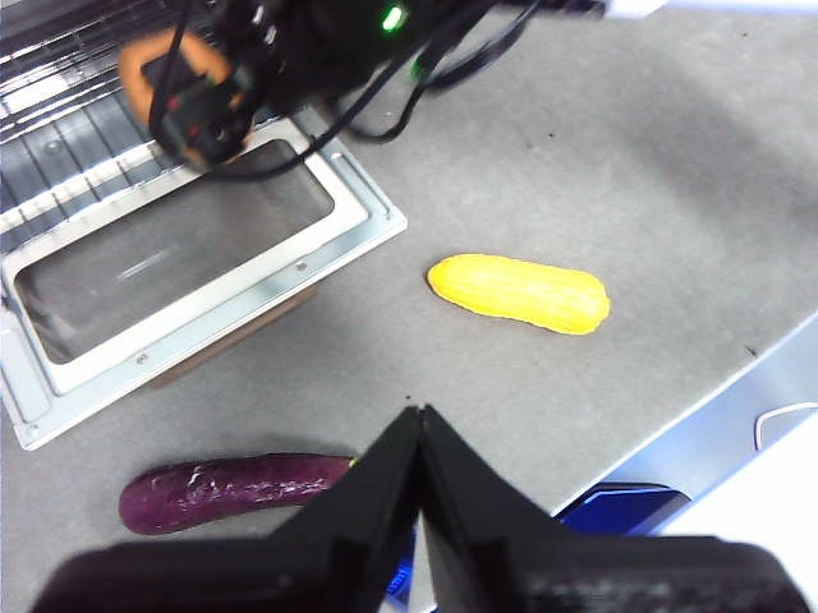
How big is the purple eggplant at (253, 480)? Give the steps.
True size ≈ 14.7 cm
Edge pixels: (119, 509), (350, 460)
Apparent size = √((350 − 119)² + (509 − 460)²) = 236 px
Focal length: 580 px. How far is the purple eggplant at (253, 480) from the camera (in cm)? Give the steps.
Depth = focal length × true size / apparent size = 580 × 14.7 / 236 = 36.1 cm
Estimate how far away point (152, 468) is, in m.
0.411
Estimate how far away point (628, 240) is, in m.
0.490
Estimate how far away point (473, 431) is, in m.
0.425
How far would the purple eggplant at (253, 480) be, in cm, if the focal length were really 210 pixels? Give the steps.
Depth = focal length × true size / apparent size = 210 × 14.7 / 236 = 13.1 cm
